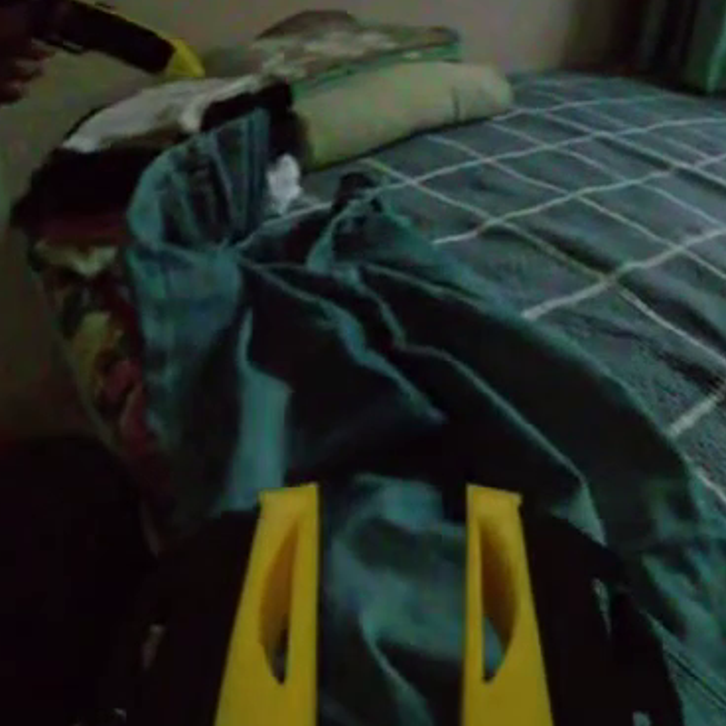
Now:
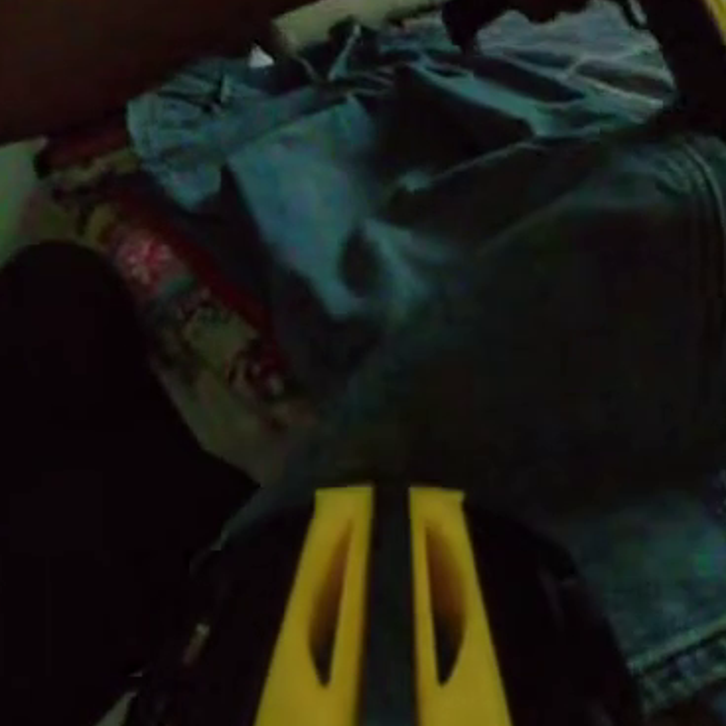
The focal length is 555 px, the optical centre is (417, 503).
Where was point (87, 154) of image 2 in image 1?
[85, 240]
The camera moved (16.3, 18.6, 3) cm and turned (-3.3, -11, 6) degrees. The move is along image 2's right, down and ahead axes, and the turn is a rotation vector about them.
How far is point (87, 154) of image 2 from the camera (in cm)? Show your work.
Same point in image 1: (85, 240)
Lens distortion: too large to triangulate
Depth ≈ 71.7 cm
